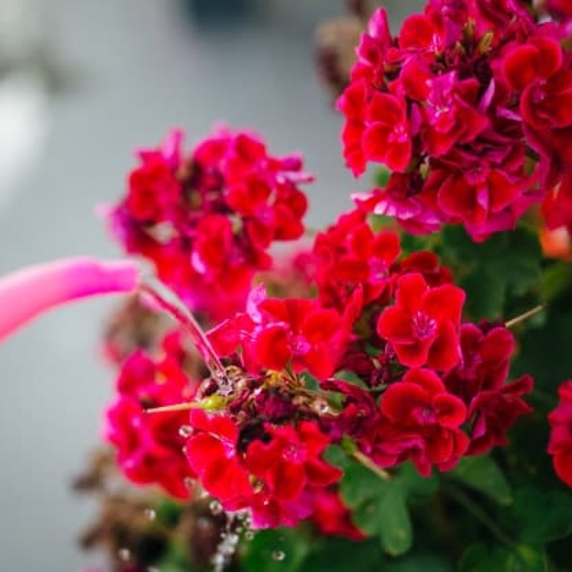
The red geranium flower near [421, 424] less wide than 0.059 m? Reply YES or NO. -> YES
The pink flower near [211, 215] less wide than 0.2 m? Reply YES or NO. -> YES
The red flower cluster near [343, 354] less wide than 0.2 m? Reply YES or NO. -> YES
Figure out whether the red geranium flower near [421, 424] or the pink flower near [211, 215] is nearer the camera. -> The red geranium flower
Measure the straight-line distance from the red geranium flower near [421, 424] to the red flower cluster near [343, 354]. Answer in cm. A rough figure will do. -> ~4 cm
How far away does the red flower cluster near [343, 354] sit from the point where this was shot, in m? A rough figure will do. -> ~0.44 m
